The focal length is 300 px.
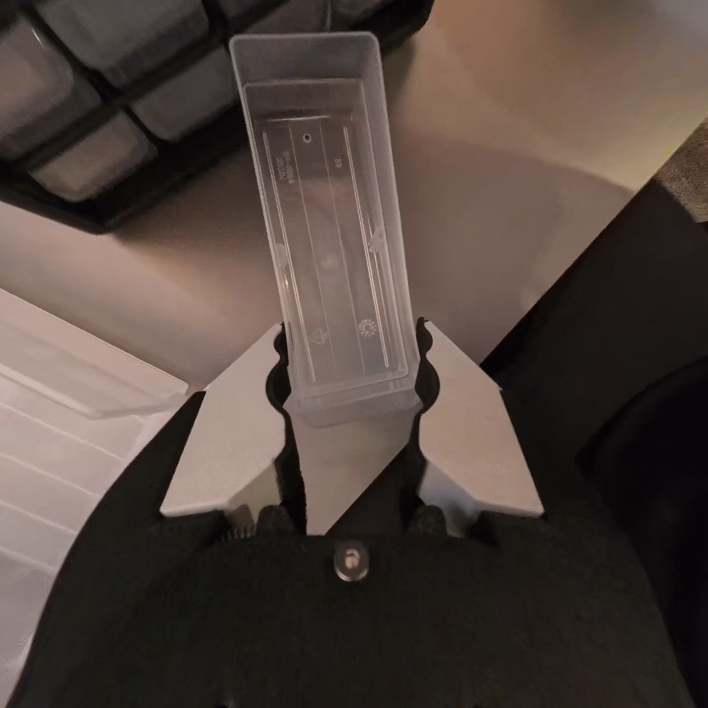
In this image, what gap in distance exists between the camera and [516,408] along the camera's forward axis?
8.4 centimetres

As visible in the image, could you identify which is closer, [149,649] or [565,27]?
[149,649]

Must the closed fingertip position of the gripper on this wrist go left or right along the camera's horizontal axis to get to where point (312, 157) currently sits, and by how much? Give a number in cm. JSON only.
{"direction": "left", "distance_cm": 2.0}

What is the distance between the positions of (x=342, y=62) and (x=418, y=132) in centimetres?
10.7

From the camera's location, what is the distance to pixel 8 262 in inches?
8.02

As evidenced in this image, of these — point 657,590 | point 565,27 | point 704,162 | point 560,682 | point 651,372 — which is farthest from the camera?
point 704,162

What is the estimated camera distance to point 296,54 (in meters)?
0.124

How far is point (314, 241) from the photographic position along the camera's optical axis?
15.0cm

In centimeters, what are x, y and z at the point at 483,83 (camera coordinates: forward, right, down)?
(21.6, 9.4, -19.6)

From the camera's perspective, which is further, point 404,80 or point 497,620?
point 404,80

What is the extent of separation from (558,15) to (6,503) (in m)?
0.540

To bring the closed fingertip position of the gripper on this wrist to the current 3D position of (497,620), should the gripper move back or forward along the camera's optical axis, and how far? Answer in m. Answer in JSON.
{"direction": "back", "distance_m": 0.109}

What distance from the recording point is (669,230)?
0.266 metres

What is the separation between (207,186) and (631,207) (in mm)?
344

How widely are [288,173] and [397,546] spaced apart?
158mm

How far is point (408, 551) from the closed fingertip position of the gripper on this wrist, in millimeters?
113

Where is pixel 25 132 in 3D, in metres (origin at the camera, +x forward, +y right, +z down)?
(0.127, -0.141, -0.095)

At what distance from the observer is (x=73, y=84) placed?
0.116 m

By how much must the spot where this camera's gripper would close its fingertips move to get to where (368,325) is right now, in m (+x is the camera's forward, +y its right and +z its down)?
(0.004, 0.007, 0.000)

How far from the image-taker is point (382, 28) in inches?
7.29

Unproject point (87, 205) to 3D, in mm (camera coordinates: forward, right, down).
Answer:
(178, -160, -89)

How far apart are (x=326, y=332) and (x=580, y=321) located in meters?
0.225

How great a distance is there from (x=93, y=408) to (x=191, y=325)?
10.4 cm

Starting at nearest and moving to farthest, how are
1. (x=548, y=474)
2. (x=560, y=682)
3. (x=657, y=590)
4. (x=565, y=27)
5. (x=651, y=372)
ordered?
(x=560, y=682)
(x=548, y=474)
(x=657, y=590)
(x=565, y=27)
(x=651, y=372)

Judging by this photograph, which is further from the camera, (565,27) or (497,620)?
(565,27)

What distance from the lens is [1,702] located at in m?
0.174

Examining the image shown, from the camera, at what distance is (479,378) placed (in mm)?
96
